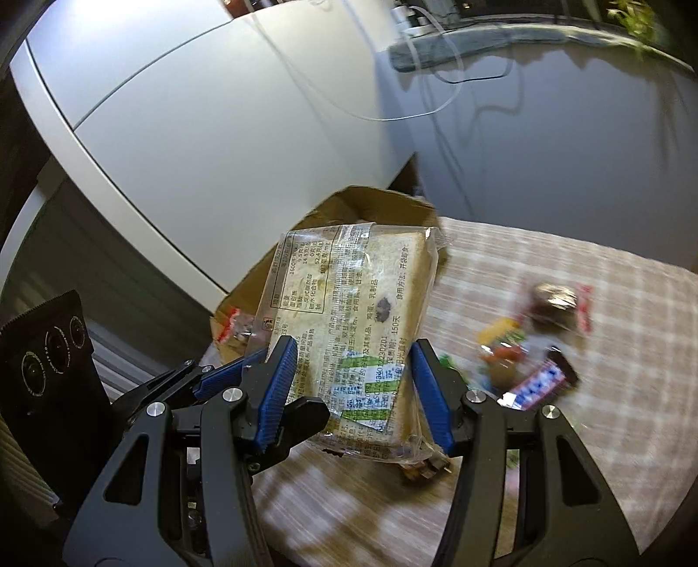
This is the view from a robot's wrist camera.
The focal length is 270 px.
Can you tell me which is farther away, the spot at pixel <314, 414> or the spot at pixel <384, 77>?
spot at pixel <384, 77>

The spot at pixel <495, 183> or the spot at pixel <237, 331>, which one's closer?
spot at pixel <237, 331>

I need to know: is the spot at pixel <392, 54> nearer the camera than the spot at pixel <217, 126> is? Return a boolean.
False

How far back from the lens is the spot at pixel <452, 229> (meters)? Just the number.
0.307

Any idea how far the spot at pixel <217, 126> is from the spot at pixel <392, 54> (meters)? Just the number.
0.456

